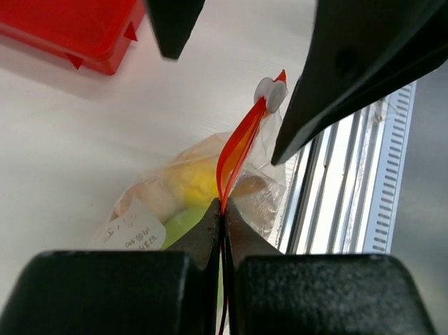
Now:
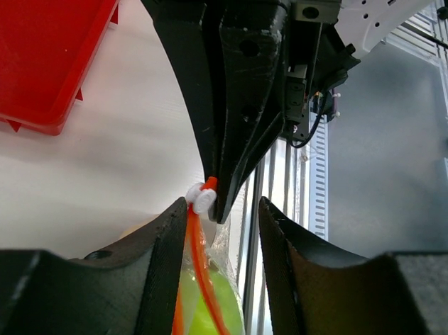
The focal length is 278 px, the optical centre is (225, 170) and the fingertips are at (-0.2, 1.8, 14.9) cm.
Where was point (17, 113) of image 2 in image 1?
[71, 45]
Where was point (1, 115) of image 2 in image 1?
[57, 46]
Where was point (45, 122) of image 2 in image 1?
[97, 53]
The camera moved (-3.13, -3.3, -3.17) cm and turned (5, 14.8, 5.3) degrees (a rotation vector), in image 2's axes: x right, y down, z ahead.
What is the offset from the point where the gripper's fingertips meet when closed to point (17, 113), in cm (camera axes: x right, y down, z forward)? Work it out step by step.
In image 1: (71, 45)
Lens distortion: small
With the camera's turn undone = (71, 45) rotated by (-5, -14.8, -5.3) degrees = (-45, 71)
Disparity in x = -45 - 17 = -62 px
Pixels from centre = -45 - 225 = -270 px
Depth = (focal length · move right - pixels from centre · move ahead) / disparity = (278 · (-3.13) - (-270) · (-3.17)) / (-62) = (-870.14 - 855.9) / (-62) = -1726.04 / (-62) = 27.8 cm
Right of the camera ≈ -21.1 cm
Down from the camera ≈ -5.8 cm
Offset = (right, down, depth) - fingertips = (-21.1, -5.8, 27.8) - (-0.2, 1.8, 14.9) = (-20.9, -7.6, 12.9) cm
Between the fingers? no
